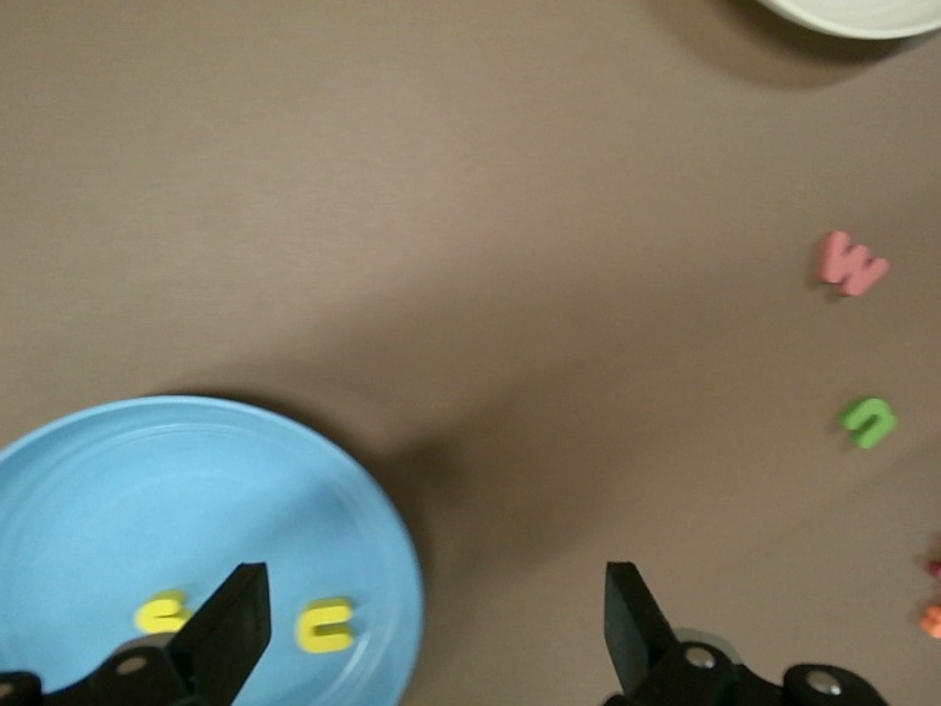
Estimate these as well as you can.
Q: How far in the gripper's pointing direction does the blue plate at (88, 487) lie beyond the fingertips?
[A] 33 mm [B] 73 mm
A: [B] 73 mm
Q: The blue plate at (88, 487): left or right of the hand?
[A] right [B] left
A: [B] left
